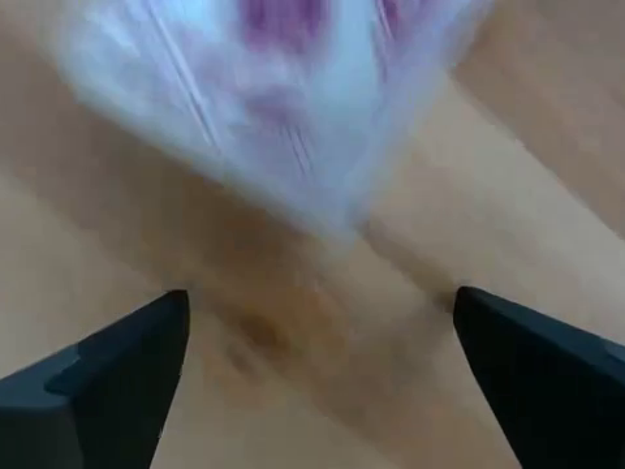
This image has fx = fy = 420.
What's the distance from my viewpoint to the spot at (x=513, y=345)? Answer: It's roughly 0.086 meters from the lens.
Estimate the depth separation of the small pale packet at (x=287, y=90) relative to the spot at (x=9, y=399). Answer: The small pale packet at (x=287, y=90) sits 0.048 meters further back.
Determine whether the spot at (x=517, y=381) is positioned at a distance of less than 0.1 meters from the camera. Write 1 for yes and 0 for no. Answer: 1
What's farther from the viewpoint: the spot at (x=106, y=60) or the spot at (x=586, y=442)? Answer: My answer is the spot at (x=106, y=60).
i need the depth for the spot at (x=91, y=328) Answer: I'd say 0.109 meters.
